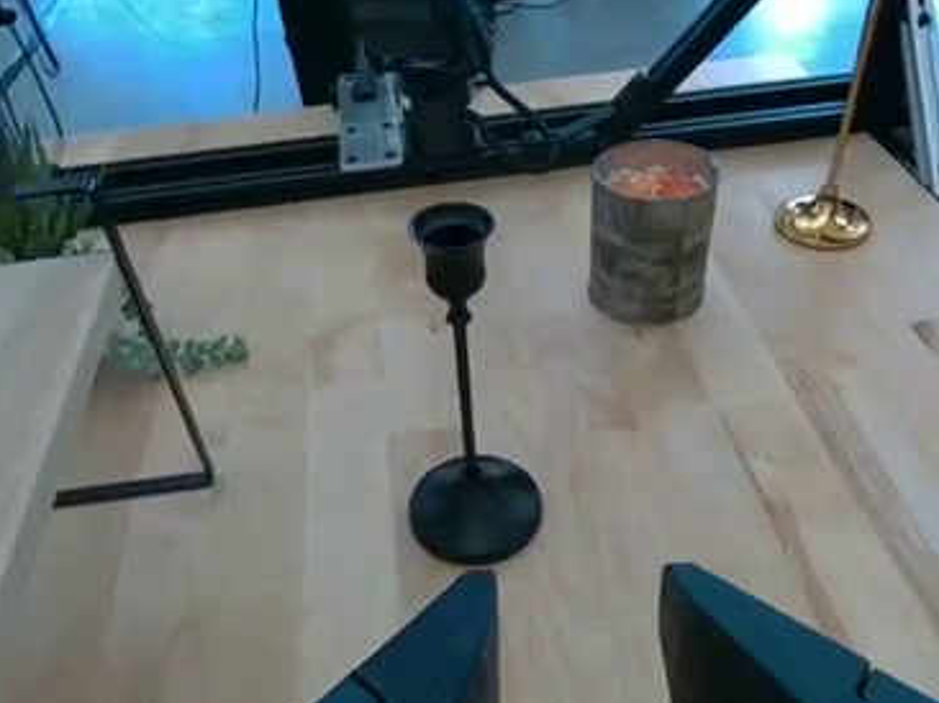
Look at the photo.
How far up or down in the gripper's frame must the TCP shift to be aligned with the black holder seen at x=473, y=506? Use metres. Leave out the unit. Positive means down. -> 0.115
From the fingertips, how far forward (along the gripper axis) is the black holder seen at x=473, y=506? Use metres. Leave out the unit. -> 0.291
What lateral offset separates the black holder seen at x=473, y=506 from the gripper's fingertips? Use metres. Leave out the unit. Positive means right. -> -0.022
